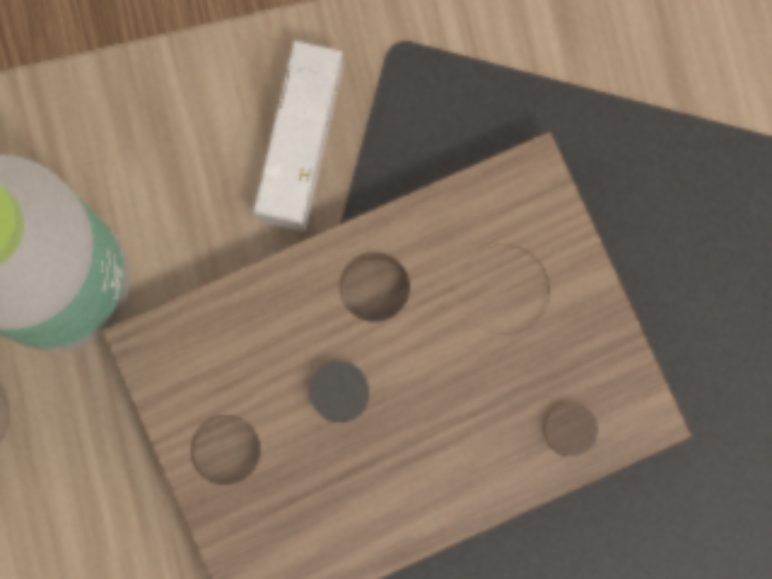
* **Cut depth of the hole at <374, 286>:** 2.0 cm
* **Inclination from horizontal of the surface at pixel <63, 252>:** 58 degrees
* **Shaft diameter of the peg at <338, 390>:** 2.3 cm
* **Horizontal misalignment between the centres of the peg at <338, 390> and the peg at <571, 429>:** 8.9 cm
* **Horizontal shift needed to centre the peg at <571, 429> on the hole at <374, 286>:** 9.3 cm
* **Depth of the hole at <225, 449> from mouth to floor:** 1.3 cm
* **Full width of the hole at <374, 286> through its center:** 2.7 cm
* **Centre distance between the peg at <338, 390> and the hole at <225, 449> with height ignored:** 4.8 cm
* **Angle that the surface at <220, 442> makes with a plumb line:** 90 degrees
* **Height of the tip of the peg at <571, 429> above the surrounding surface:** 0.8 cm
